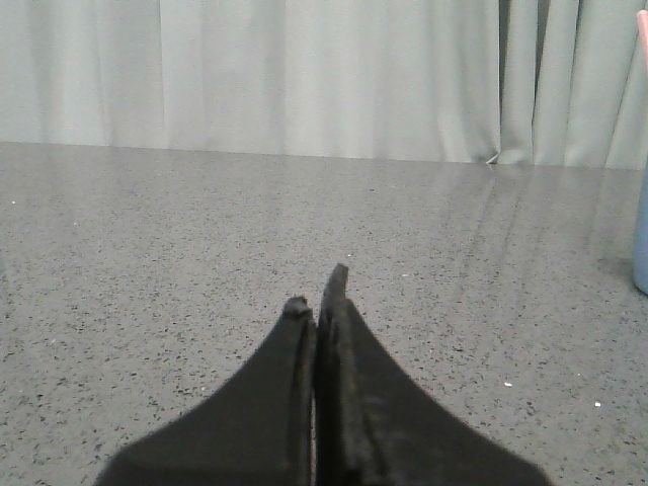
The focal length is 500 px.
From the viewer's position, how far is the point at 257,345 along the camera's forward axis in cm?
29.0

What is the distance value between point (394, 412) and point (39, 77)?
828 millimetres

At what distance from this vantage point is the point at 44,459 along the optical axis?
0.677ft

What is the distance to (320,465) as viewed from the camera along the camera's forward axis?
87 mm

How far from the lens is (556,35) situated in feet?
2.435

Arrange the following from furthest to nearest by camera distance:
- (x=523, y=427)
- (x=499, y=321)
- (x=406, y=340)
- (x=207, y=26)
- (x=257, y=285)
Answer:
(x=207, y=26), (x=257, y=285), (x=499, y=321), (x=406, y=340), (x=523, y=427)

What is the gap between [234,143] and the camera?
0.778 m

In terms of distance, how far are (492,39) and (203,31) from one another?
41.7cm

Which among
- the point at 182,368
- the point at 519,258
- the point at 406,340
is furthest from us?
the point at 519,258

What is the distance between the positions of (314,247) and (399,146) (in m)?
0.404

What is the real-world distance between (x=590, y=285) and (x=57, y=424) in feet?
1.211

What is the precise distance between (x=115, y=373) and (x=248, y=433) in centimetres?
22.7

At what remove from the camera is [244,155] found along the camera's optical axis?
76.9cm

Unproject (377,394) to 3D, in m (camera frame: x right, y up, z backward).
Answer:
(0.008, -0.027, -0.077)

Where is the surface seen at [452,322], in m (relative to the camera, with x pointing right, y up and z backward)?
(0.083, -0.067, -0.326)

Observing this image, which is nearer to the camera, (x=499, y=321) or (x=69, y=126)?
(x=499, y=321)

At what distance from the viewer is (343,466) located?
67 millimetres

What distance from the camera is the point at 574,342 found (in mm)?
310

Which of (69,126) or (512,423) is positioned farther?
(69,126)

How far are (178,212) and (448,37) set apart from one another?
47.5cm

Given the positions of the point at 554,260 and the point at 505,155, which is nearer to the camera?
the point at 554,260

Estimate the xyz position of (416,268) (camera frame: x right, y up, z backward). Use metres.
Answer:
(0.074, -0.039, -0.402)

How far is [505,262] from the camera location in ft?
1.390
